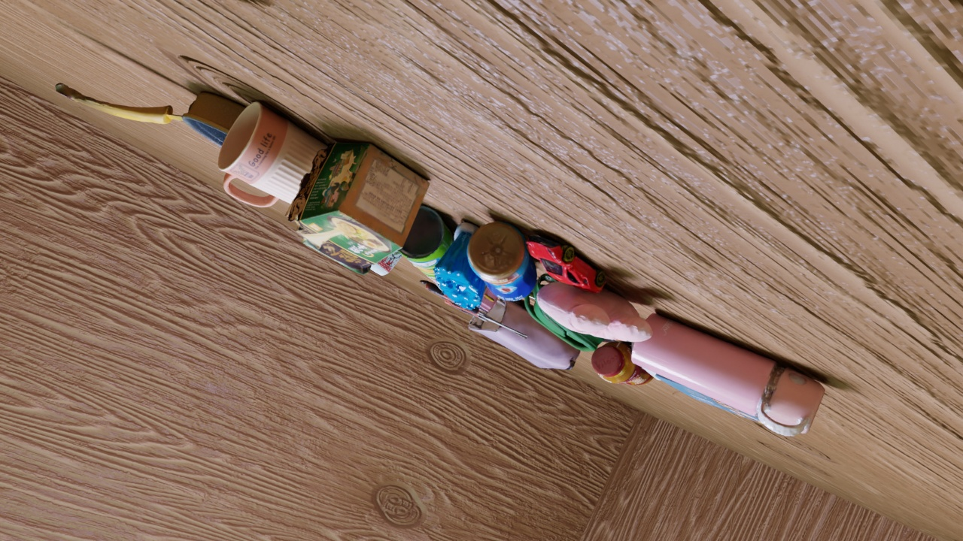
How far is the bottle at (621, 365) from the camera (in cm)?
97.9
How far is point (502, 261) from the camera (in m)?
0.783
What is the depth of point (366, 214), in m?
0.670
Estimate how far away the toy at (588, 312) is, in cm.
77.0
